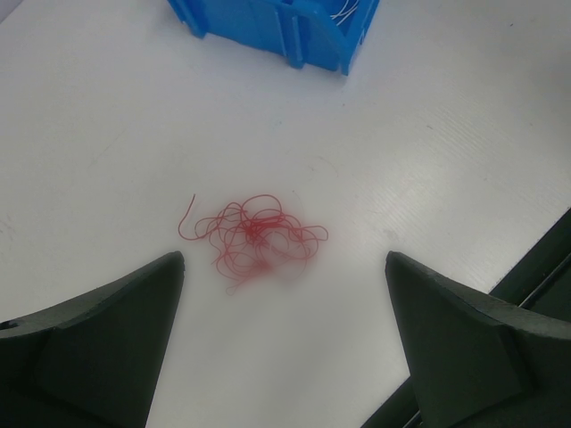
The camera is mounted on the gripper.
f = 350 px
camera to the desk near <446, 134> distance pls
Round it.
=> Approximately 39 cm.
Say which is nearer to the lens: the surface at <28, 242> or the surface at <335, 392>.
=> The closer one is the surface at <335, 392>.
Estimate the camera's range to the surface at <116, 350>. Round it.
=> Roughly 9 cm.
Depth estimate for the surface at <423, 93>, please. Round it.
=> Around 40 cm.
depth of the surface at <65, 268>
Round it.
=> About 43 cm from the camera.
